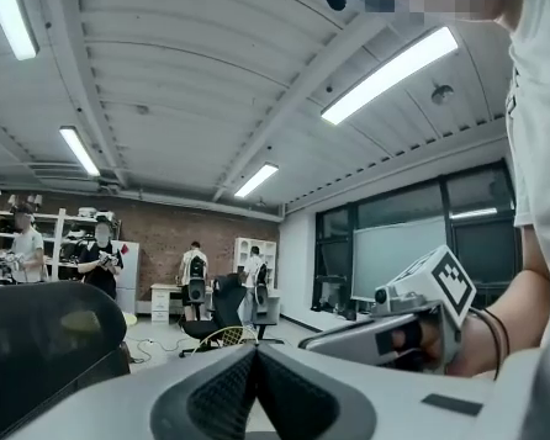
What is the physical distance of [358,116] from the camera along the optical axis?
2.012 meters

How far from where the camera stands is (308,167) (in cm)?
317.3

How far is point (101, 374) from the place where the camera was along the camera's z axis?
217 millimetres

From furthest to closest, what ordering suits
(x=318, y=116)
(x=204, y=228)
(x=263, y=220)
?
1. (x=263, y=220)
2. (x=204, y=228)
3. (x=318, y=116)

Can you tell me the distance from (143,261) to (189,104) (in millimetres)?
3162

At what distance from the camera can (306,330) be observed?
11.291 ft

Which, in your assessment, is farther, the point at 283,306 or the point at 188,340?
the point at 283,306

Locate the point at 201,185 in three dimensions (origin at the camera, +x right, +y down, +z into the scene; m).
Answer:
(-1.538, -0.773, 3.809)

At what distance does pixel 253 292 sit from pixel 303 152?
255.7cm

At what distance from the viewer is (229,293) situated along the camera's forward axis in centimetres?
172.1

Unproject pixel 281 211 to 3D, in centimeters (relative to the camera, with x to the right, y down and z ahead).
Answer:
(17.7, -22.6, 486.6)

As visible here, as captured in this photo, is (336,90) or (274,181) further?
(274,181)

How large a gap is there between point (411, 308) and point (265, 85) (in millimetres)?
2087

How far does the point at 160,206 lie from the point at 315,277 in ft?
12.574

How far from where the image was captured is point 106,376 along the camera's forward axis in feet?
0.739

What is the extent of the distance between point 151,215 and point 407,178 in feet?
15.804

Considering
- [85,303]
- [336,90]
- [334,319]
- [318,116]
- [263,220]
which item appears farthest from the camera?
[263,220]

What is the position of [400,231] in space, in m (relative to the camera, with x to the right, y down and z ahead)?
(2.075, 0.121, 2.871)

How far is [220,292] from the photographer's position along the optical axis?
146.2 centimetres

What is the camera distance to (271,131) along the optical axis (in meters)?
2.096

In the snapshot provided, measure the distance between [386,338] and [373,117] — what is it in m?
2.491

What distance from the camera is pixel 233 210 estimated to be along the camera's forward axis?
4.298 meters

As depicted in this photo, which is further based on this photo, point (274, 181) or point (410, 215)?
point (274, 181)
